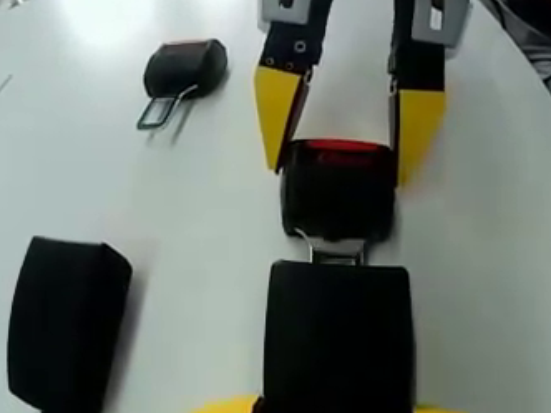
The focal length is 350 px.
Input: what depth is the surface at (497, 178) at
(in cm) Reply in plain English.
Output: The surface at (497, 178) is at a depth of 17.3 cm.
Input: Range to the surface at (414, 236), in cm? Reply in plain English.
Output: The surface at (414, 236) is at a depth of 15.5 cm.
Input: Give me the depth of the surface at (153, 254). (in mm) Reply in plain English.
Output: The camera is separated from the surface at (153, 254) by 158 mm.
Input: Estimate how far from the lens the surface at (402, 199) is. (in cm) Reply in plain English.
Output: The camera sees the surface at (402, 199) at a depth of 16.7 cm.
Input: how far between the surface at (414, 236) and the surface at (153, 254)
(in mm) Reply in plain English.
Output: The segment joining the surface at (414, 236) and the surface at (153, 254) has a length of 123 mm.
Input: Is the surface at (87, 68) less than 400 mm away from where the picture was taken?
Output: Yes.
